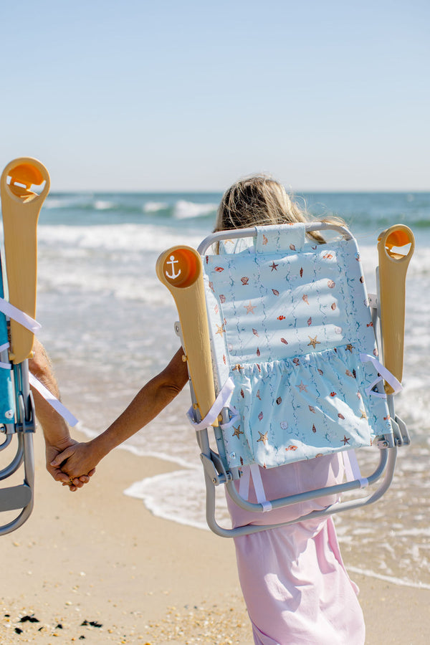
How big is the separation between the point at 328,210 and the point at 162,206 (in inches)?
1268

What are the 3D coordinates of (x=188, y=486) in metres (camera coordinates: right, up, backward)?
(-0.15, -0.95, -3.66)

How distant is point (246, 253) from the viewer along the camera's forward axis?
1889 mm

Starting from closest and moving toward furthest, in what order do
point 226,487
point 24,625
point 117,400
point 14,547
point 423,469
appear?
point 226,487
point 24,625
point 14,547
point 423,469
point 117,400

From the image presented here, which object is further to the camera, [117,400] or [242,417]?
[117,400]

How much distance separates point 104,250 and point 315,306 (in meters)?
14.5

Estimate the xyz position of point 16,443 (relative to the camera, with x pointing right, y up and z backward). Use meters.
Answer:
(-1.29, -0.79, -4.12)

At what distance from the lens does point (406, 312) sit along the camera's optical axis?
777cm

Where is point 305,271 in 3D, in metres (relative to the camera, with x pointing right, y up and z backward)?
(0.28, 0.15, -1.93)

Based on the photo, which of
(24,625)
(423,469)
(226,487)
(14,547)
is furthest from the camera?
(423,469)

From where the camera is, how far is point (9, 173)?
170 cm

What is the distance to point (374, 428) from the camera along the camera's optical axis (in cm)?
197

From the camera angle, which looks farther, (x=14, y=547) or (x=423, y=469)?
(x=423, y=469)

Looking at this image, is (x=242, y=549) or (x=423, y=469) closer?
(x=242, y=549)

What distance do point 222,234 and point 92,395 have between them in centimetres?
351

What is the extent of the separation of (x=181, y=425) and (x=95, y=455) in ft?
7.44

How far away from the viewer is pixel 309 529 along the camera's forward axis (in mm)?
2035

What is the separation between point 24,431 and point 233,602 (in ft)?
4.51

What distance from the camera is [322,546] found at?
210 cm

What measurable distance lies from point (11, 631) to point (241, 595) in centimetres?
95

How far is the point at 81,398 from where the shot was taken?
502 cm

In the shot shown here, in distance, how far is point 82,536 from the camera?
10.4 feet

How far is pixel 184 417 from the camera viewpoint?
4742 millimetres
